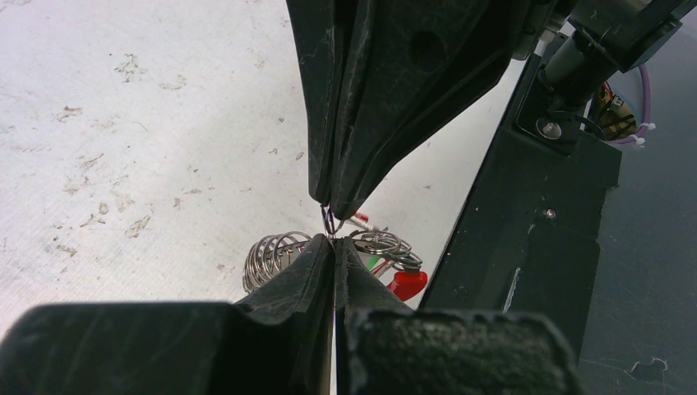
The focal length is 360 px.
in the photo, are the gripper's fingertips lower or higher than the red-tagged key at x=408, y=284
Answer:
higher
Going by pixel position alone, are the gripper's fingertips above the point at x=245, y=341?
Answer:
yes
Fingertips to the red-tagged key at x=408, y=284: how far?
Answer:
roughly 59 mm
